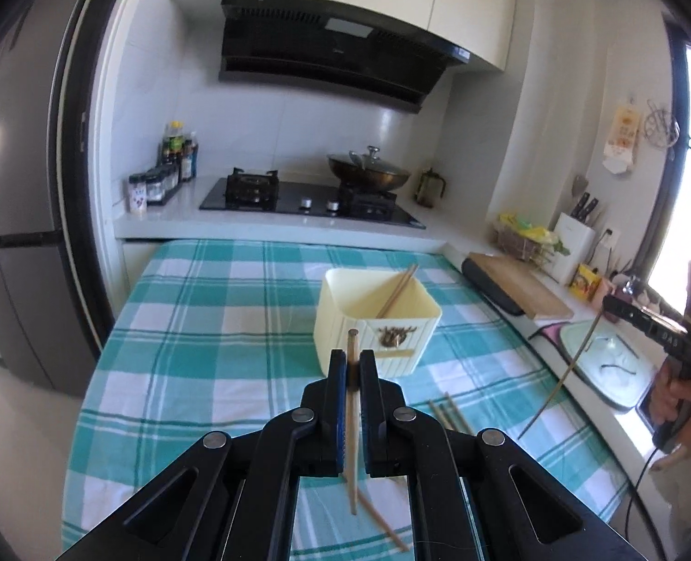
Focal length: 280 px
Question: What distance is there between point (x=478, y=320) and the woven checked cloth near (x=204, y=331), in millimeters? Tell me briefly.
Answer: 597 millimeters

Question: Looking at this photo, what's the depth of the woven checked cloth near (x=204, y=331), in millimeters? Tell me briefly.
Answer: About 437 millimeters from the camera.

Question: How far away from the viewer does point (x=324, y=175) sit, in millimeters? Tell me briefly.
Answer: Approximately 1269 millimeters.

Question: Can you tell how far point (x=321, y=347) is from the camera, in millimeters? Tell me briefly.
Answer: Maybe 432 millimeters.

Question: Is the distance from the camera to point (x=556, y=371) greater than the distance to point (x=410, y=68)? True or false?
Answer: False.

Question: Is point (x=483, y=167) more in the foreground than point (x=478, y=320)? True or false?
Answer: False.

Question: please estimate depth for point (x=227, y=126)
Report lengths in millimeters. Answer in a sentence.
Answer: It's about 1026 millimeters away.

